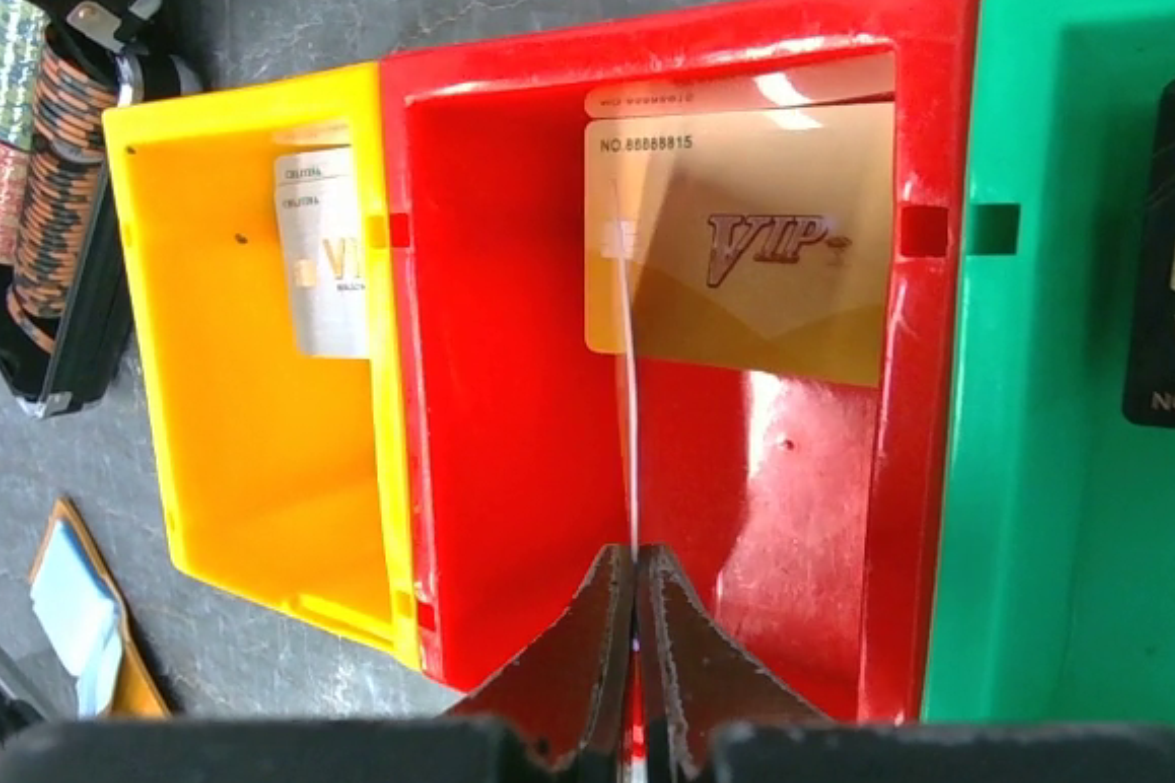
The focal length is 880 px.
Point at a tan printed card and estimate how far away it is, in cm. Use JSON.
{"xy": [735, 197], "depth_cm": 18.6}
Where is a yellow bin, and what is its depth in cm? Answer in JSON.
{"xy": [274, 416], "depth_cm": 29.4}
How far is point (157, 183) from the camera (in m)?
0.25
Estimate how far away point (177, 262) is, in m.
0.26
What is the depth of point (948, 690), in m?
0.14
